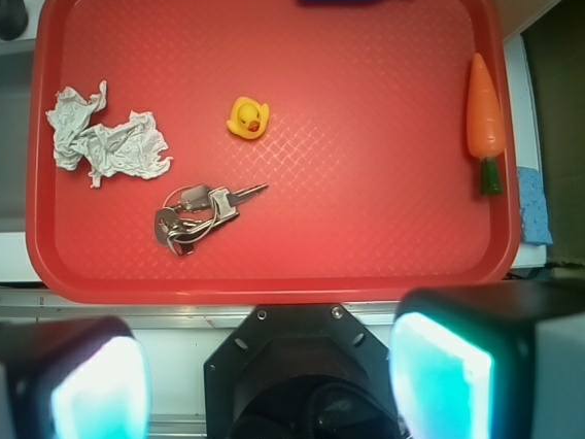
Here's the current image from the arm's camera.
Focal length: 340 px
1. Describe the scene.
A gripper with glowing blue-green lights on its fingers is over a workspace with several small items laid out on a red tray. Crumpled white paper is on the left, with a bunch of keys and a yellow rubber duck nearer the middle and a toy carrot on the right. A dark object is partly visible at the top edge, and a blue sponge-like item lies beside the tray on the right.
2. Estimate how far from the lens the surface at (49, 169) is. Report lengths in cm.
26.3
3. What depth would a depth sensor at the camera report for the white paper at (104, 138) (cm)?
25.3
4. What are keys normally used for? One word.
Unlocking
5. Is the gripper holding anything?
No, the gripper isn't holding or touching anything.
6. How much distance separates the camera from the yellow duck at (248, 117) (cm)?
26.6
